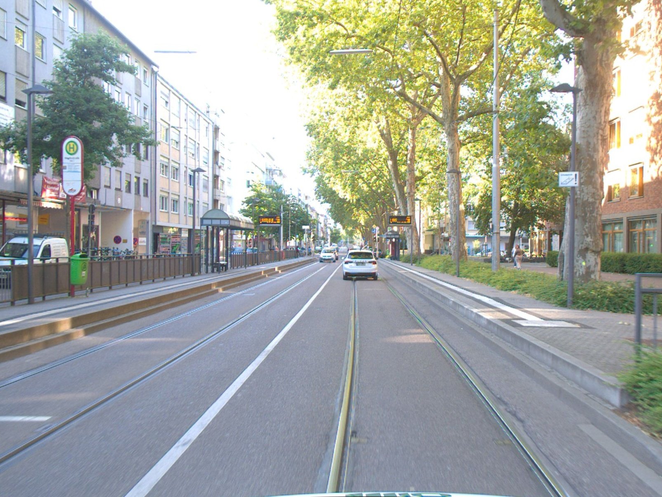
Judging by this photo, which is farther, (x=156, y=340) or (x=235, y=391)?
(x=156, y=340)

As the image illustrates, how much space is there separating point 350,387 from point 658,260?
2836 centimetres

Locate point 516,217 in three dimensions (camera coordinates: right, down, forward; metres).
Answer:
(17.99, -2.90, 63.84)

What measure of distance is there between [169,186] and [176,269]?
3313 centimetres

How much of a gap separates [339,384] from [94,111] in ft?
79.1

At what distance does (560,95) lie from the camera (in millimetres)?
14157

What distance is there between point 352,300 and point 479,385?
484 inches

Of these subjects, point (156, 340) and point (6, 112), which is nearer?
point (156, 340)

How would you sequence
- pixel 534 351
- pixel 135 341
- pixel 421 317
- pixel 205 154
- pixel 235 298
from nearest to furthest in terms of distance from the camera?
pixel 534 351 → pixel 135 341 → pixel 421 317 → pixel 235 298 → pixel 205 154

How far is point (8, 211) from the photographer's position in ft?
114

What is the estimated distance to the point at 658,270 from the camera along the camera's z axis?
31.2m

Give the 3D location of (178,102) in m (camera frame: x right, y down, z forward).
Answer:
(-13.97, -12.76, 62.01)

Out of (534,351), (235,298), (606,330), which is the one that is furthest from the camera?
(235,298)

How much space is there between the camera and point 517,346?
923cm

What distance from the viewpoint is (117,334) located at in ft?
38.7

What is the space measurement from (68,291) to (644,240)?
3184 cm

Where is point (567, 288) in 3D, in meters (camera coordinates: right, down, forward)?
(5.26, 0.86, 14.68)

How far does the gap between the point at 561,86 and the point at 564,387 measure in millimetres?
8927

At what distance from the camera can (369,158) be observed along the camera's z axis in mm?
78478

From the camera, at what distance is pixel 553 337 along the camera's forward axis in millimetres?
8718

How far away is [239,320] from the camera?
1459cm

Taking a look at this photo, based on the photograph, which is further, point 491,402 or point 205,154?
point 205,154

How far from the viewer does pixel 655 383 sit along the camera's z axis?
17.5 ft
